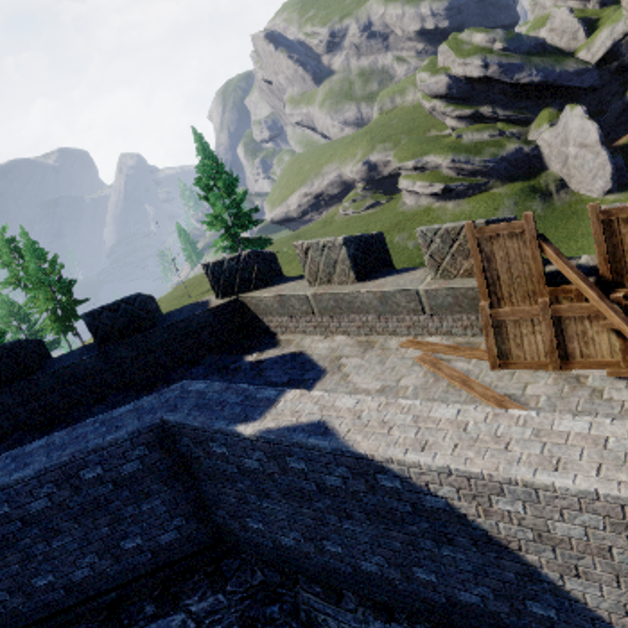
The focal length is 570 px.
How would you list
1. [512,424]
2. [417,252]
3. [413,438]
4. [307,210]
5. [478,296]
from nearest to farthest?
[512,424], [413,438], [478,296], [417,252], [307,210]

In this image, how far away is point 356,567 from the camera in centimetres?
859

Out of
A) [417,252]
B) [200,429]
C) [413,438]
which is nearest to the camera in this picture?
[413,438]

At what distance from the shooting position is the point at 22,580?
1042cm

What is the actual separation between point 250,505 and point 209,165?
36455 millimetres

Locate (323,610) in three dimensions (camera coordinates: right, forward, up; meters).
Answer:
(0.23, 11.02, -5.17)

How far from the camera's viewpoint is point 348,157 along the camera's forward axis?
236 feet

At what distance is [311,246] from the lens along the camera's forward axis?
38.9 ft

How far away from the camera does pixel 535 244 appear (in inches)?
338

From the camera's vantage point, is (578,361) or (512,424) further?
(578,361)

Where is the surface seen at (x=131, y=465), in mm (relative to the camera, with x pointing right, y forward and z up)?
(-2919, 9930, -2370)

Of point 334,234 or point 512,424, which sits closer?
point 512,424

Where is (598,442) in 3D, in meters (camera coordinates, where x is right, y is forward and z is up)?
(2.86, 5.81, -1.24)

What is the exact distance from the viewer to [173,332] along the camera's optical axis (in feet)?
44.8

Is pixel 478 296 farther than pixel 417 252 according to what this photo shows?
No

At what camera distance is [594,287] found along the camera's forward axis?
801 cm

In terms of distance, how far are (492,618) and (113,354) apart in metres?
9.58

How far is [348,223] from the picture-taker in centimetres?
6440

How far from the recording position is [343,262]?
11574mm

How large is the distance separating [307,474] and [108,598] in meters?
5.24

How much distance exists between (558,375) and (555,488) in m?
3.29

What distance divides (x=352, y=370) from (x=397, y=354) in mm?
887

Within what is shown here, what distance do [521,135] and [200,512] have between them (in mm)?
58109
